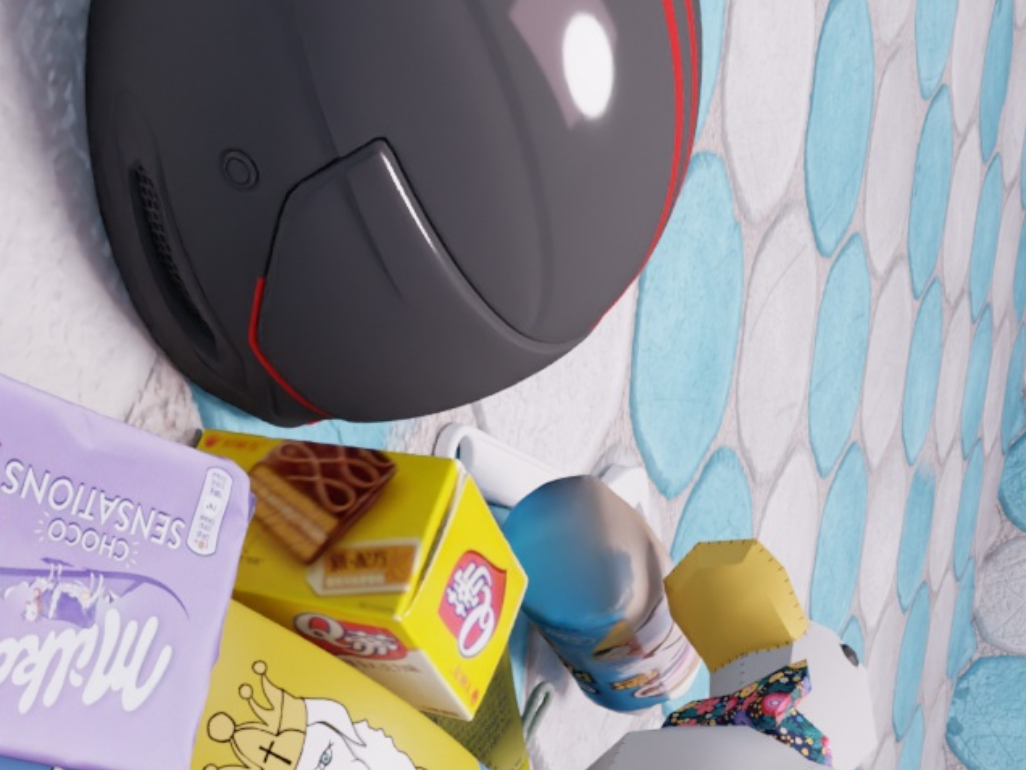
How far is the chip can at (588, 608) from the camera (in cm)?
77.0
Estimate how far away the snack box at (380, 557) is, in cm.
52.4
